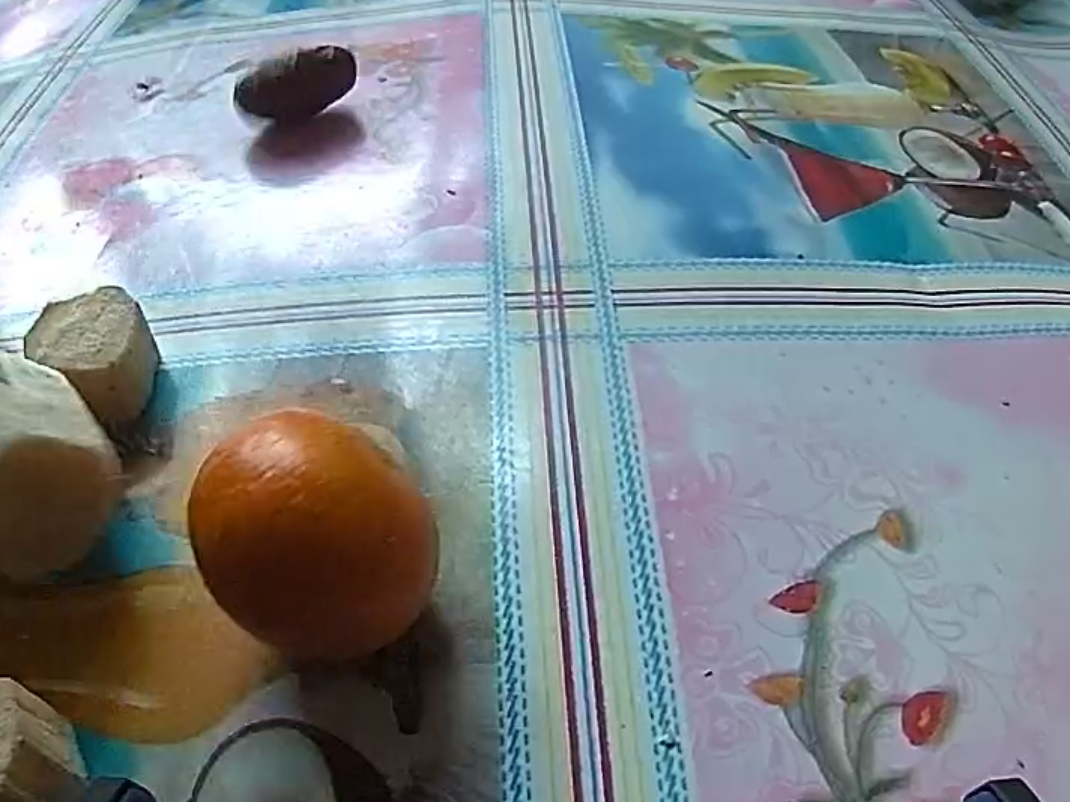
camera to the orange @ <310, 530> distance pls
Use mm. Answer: ~106 mm.
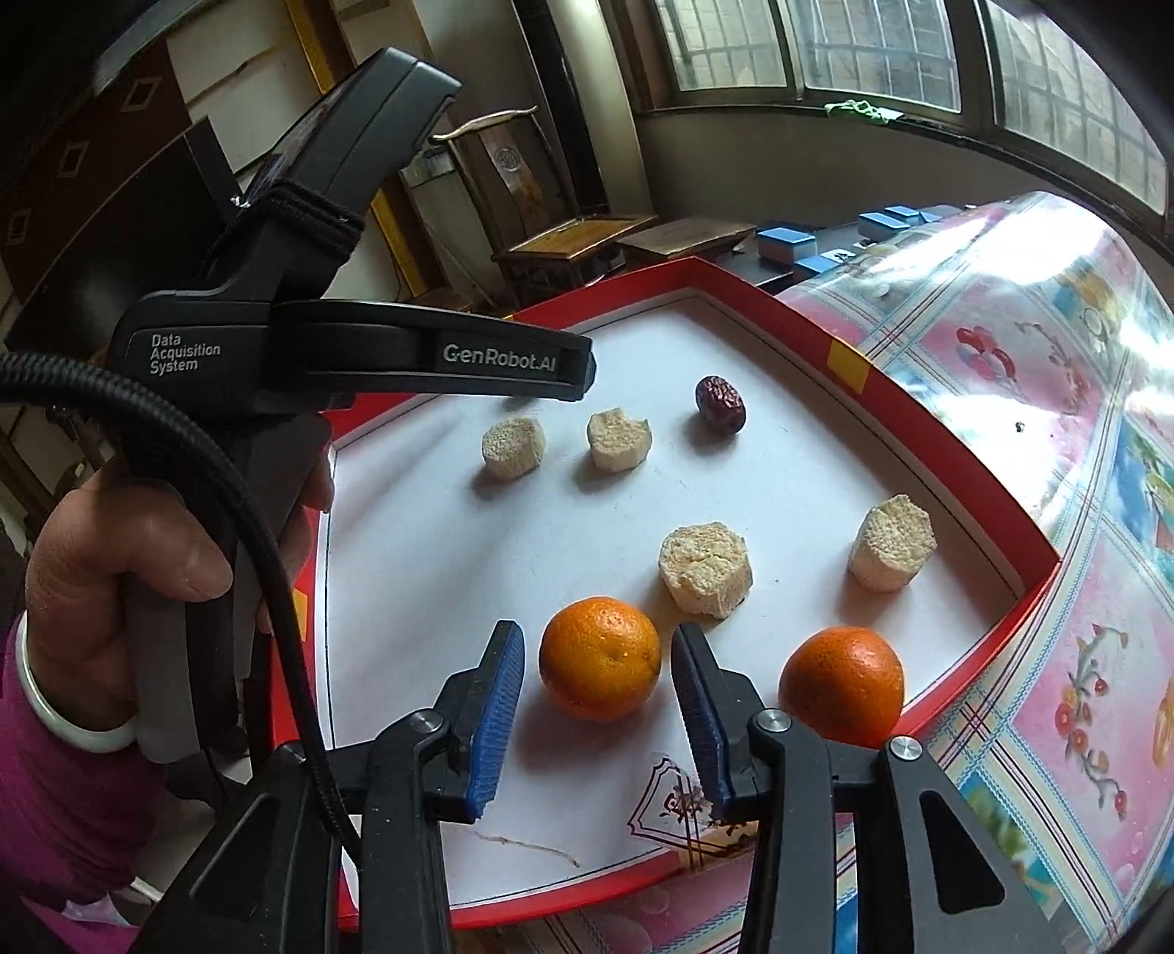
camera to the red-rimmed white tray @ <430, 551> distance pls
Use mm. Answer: ~177 mm.
